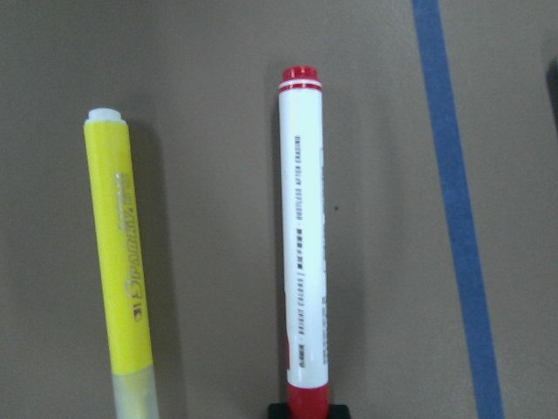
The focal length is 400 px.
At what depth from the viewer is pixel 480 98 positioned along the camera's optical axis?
0.513 feet

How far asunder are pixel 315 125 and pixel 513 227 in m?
0.09

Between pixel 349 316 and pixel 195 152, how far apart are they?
0.290ft

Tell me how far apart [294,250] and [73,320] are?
0.313 ft

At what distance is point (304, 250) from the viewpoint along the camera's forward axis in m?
0.14

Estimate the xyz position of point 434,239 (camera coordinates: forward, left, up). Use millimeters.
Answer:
(157, -60, -11)

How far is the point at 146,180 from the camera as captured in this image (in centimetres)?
16.2

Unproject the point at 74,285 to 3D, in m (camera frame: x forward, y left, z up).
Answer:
(0.163, 0.082, -0.030)

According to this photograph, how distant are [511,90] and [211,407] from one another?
0.17 metres

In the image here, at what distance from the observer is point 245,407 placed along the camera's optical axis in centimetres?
16.0

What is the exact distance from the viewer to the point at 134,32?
0.16 meters

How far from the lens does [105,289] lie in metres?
0.15

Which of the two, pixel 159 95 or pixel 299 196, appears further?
pixel 159 95

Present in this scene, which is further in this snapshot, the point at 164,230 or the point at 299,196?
the point at 164,230

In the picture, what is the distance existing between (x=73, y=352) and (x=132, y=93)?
0.11 meters

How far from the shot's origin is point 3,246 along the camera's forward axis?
0.538 feet

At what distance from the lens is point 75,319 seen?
0.534ft

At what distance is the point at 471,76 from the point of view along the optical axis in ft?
0.51

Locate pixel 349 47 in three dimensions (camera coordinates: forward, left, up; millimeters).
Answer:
(158, -27, 64)

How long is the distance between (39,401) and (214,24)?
0.17 m
